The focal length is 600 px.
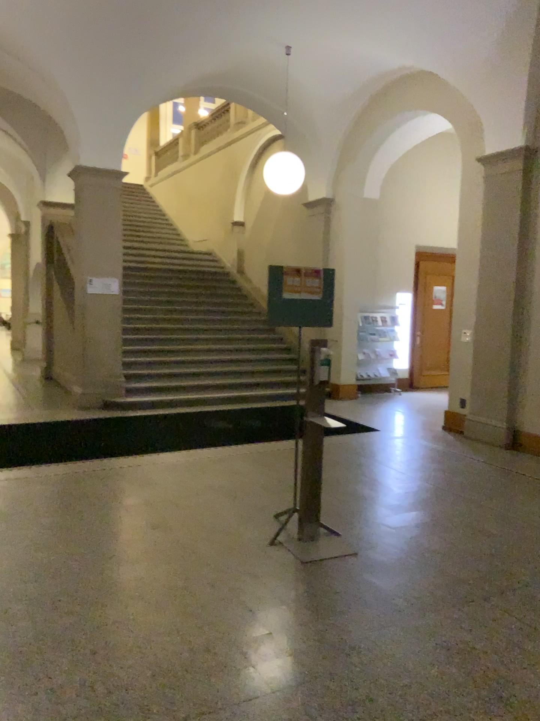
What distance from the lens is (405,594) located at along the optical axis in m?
3.26

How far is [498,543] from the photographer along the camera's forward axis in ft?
13.1

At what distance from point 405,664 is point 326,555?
112 centimetres

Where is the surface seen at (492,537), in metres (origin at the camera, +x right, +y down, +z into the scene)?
(1.52, 1.26, 4.07)

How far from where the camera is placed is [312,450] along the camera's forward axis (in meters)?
3.85

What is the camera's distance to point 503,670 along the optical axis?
2615 mm

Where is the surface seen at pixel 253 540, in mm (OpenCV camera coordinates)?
(-103, 1229, 3926)

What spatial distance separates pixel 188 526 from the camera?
4145mm

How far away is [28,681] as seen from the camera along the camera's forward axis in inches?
96.4

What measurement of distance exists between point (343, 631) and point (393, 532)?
1.32 metres

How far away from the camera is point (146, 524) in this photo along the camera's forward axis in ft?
13.7

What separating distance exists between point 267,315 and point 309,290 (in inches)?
13.0

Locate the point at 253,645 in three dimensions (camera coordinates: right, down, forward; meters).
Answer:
(-0.07, 1.34, 2.76)

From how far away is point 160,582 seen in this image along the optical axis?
330 cm

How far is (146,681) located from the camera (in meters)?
2.47

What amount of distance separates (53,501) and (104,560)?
1189 millimetres

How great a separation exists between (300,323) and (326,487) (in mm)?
1612
